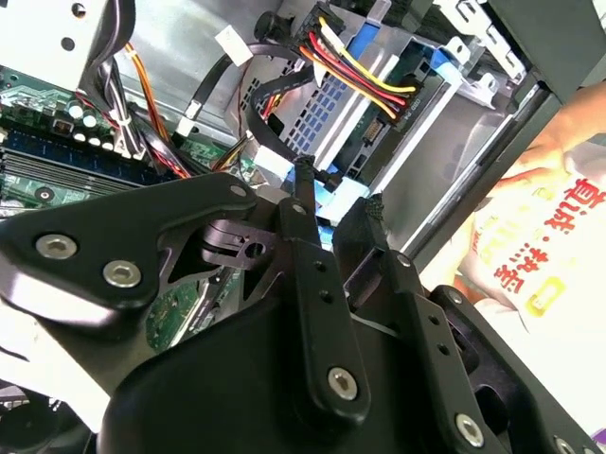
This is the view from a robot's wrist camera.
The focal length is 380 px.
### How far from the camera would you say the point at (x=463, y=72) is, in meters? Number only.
0.188

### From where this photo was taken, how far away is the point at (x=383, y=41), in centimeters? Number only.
18.7

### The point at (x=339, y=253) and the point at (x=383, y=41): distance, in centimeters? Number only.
11.3

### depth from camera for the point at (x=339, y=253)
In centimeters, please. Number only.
14.8

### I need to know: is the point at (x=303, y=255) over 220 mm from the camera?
No.

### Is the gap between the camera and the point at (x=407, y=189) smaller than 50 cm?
Yes.

